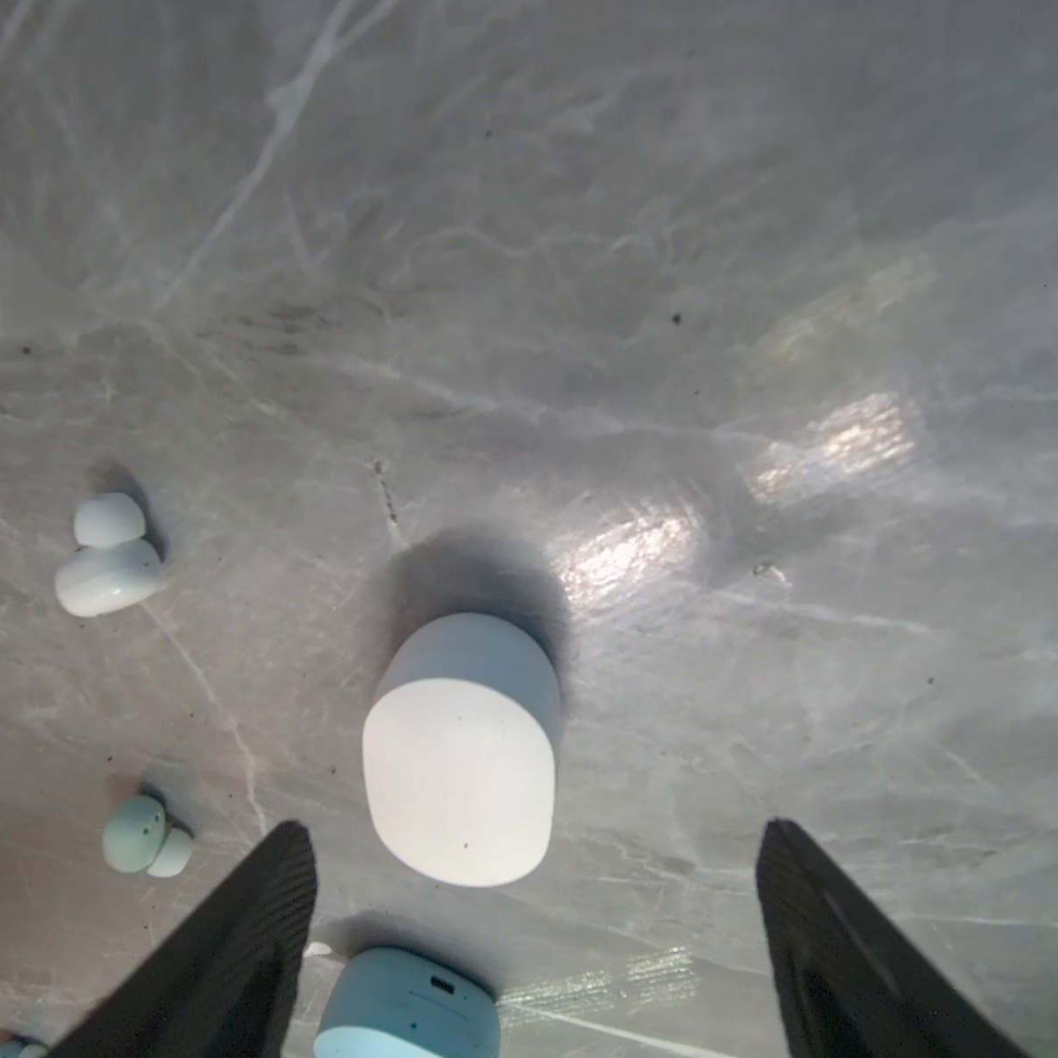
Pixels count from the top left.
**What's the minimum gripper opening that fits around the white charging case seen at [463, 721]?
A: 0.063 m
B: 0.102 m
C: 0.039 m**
C

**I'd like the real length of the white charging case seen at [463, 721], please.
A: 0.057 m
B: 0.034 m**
A

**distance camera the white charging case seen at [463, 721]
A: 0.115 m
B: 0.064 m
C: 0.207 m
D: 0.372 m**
A

